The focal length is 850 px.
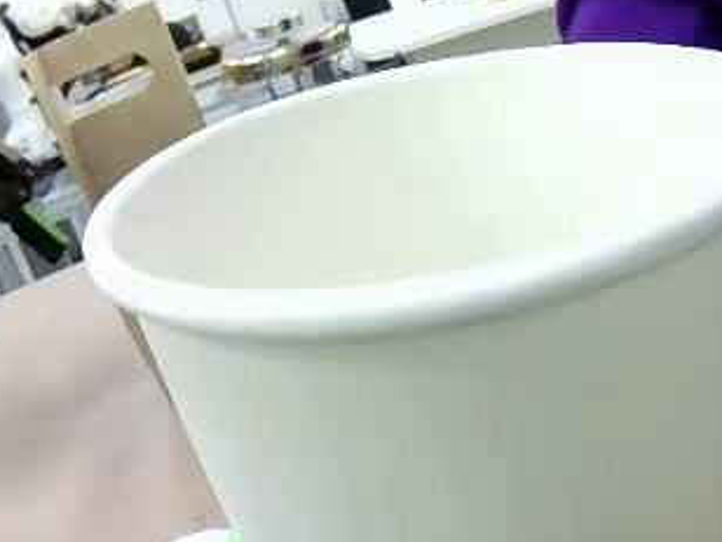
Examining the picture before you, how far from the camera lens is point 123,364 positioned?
1.960 feet

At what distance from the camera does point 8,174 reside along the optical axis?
507mm

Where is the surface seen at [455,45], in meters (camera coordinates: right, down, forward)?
(0.166, -0.404, 1.498)

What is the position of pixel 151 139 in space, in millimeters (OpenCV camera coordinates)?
(-134, -82, 530)

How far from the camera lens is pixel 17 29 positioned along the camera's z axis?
2.095 meters

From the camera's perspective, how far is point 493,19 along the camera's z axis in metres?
1.481

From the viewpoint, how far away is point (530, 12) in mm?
1480

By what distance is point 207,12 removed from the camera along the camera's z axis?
238.09 inches

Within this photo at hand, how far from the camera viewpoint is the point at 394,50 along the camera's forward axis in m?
1.502

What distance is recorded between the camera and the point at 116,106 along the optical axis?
0.513m

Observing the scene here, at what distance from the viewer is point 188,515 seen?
401 mm
